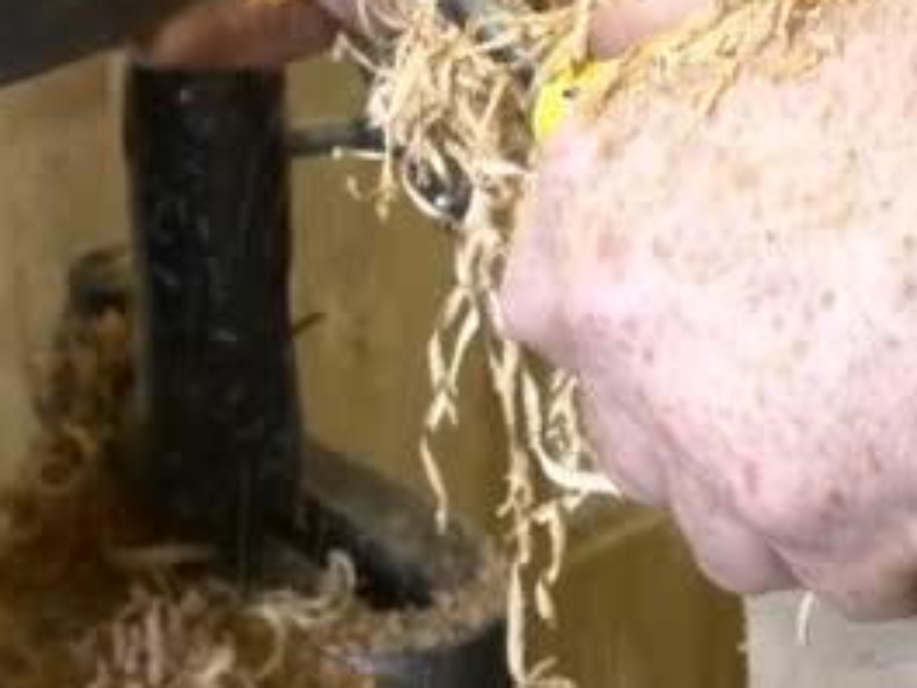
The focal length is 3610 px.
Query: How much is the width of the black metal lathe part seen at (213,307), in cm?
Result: 4.6
